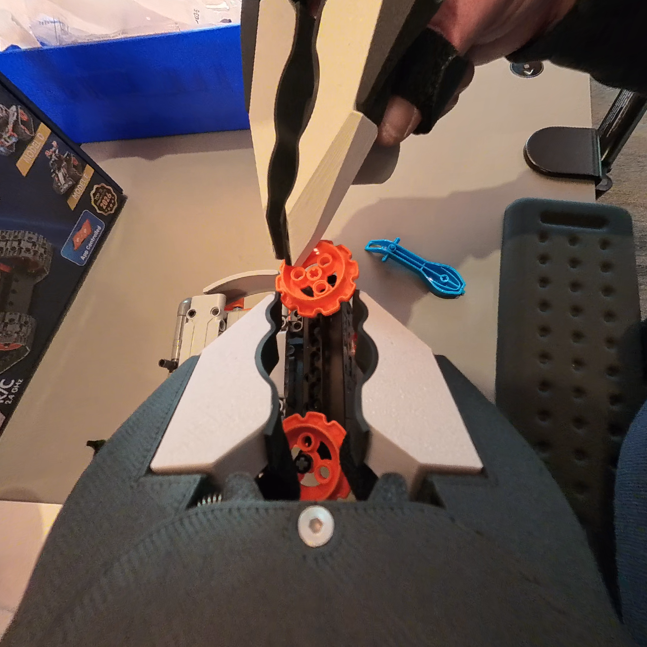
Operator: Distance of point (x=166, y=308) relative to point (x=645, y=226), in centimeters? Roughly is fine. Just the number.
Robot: 194
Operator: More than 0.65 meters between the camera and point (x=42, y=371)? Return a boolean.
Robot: false
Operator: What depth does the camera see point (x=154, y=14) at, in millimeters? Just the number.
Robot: 247
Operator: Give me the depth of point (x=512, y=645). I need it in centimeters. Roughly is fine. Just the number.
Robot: 4
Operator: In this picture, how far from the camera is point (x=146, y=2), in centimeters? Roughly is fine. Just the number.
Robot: 25
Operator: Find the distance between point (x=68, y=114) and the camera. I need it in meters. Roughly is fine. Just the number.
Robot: 0.32
